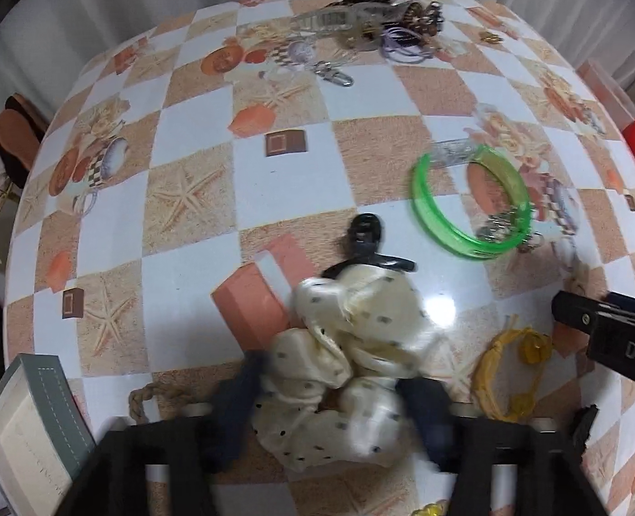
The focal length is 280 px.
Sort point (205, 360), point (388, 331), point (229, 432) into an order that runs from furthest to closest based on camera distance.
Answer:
point (205, 360) > point (388, 331) > point (229, 432)

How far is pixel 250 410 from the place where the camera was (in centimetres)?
8.4

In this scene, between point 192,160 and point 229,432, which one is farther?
point 192,160

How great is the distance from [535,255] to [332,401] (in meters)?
0.15

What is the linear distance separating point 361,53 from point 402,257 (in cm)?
18.8

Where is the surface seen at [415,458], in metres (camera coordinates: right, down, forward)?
(0.049, 0.100, 0.109)

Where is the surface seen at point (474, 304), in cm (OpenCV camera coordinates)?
(8.3, 2.4, 13.1)

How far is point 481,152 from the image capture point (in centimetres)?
15.2

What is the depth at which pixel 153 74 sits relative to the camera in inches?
8.08

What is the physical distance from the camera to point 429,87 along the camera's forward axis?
0.598 ft

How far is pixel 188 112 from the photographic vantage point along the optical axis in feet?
0.59

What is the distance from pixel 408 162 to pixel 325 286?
0.321 feet

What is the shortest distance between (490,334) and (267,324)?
0.12 metres

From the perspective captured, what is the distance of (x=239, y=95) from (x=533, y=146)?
0.23 meters

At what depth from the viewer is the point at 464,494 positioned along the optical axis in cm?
3.9

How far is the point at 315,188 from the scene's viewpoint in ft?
0.50

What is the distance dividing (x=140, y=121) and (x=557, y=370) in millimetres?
355

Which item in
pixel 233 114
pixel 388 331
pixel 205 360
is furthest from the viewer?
pixel 233 114

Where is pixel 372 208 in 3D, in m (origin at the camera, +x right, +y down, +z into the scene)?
(0.030, -0.027, 0.149)

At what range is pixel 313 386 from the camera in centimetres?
10.2

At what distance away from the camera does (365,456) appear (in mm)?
84

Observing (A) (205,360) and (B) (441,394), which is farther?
(A) (205,360)

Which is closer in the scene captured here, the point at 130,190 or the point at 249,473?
the point at 249,473
